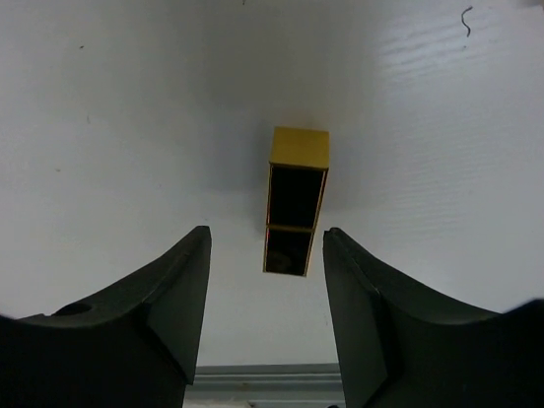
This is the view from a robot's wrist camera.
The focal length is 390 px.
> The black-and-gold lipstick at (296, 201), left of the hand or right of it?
The black-and-gold lipstick at (296, 201) is positioned to the gripper's right.
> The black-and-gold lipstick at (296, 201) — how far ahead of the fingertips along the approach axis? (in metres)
The fingertips would come level with the black-and-gold lipstick at (296, 201) after a forward move of 0.014 m.
